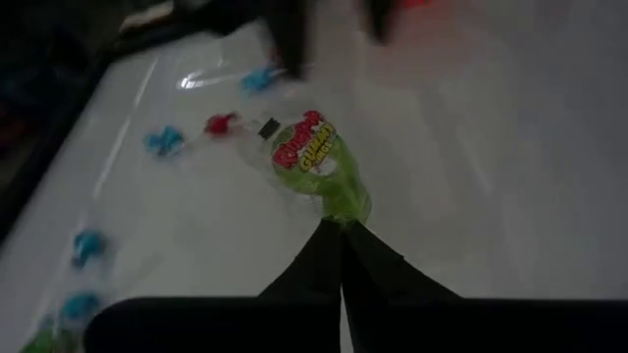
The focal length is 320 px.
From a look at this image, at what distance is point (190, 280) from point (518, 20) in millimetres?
387

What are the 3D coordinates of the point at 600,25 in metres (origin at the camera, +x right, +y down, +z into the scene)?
(0.248, -0.135, 0.276)

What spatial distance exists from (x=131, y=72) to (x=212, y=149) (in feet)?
0.924

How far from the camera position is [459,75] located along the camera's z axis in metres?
0.292

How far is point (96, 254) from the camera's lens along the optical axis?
0.963ft

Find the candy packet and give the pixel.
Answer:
(319, 167)

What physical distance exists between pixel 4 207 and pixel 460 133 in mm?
485

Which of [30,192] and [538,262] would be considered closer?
[538,262]

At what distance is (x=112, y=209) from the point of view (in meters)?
0.324

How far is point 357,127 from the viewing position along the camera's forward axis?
292mm

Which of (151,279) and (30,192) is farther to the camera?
(30,192)

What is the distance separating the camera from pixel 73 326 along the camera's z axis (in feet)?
0.795

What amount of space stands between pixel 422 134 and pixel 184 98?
11.87 inches

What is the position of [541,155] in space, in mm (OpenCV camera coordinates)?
(160, -17, 225)

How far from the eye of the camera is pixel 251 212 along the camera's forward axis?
271 millimetres

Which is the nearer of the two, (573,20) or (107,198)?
(573,20)

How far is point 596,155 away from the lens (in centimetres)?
21.3

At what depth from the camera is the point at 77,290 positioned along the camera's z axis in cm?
27.6
